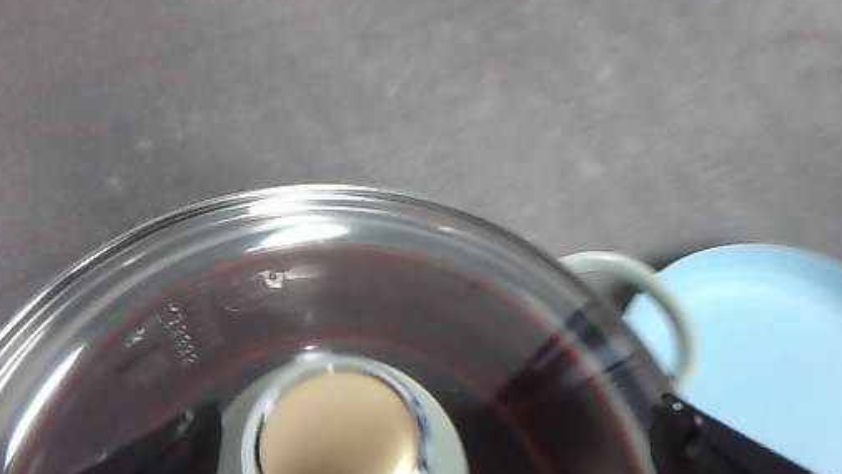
Input: Does the lid at (x=430, y=320) lie closer than 0.3m to the tips of the claw?
Output: yes
Input: What's the sideways correction so the jaws line up with the round knob at (x=340, y=434)? In meters, please.
Output: 0.025m left
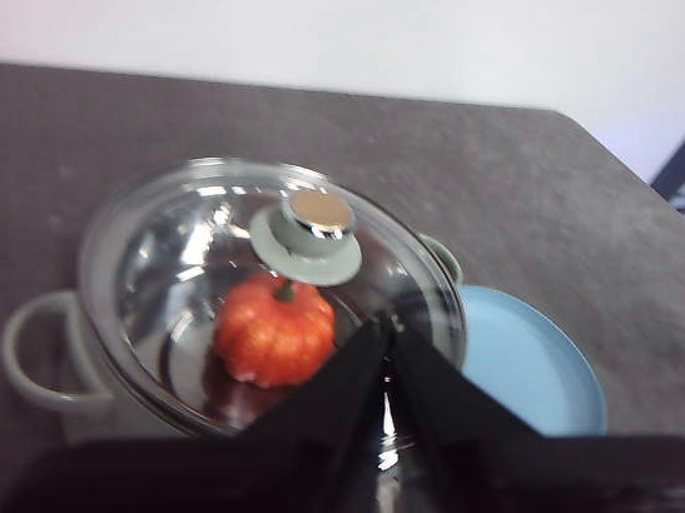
Input: Does the lid at (x=165, y=250) lie closer than 0.1m to the tips of the claw?
Output: no
Input: What's the sideways correction so the jaws line up with the green stem at (x=282, y=294)? In meters, please.
Output: 0.070m left
